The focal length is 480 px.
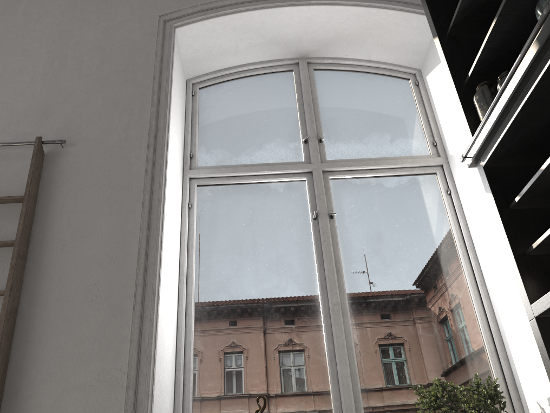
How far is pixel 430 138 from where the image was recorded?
11.1 feet

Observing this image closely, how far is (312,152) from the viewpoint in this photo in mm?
3280

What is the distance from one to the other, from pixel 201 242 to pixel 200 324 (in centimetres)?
52

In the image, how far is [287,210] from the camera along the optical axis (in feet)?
10.2

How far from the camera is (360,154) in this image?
333cm

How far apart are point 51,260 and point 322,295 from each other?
1460 millimetres

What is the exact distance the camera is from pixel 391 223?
10.0 feet

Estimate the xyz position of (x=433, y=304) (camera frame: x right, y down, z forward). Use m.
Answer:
(0.92, 0.57, 2.77)

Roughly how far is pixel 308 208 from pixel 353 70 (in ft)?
4.30

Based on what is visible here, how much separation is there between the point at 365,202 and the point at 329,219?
28 cm

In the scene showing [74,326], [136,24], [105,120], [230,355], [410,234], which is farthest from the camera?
[136,24]

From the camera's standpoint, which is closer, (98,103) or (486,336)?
(486,336)

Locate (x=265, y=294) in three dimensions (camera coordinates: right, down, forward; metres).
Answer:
(-0.06, 0.51, 2.80)

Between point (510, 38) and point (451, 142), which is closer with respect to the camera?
point (510, 38)

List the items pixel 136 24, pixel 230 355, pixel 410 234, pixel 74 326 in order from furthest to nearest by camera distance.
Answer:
pixel 136 24 > pixel 410 234 > pixel 230 355 > pixel 74 326

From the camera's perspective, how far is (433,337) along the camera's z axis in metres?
2.68

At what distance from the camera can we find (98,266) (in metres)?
2.34

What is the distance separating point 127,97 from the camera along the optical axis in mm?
2904

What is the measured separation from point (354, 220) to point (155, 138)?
1.32 m

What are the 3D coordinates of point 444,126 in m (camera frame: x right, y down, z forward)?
(1.15, -0.55, 3.28)

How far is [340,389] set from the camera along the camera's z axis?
8.18 feet

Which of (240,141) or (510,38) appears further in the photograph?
(240,141)

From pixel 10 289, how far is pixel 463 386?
225cm
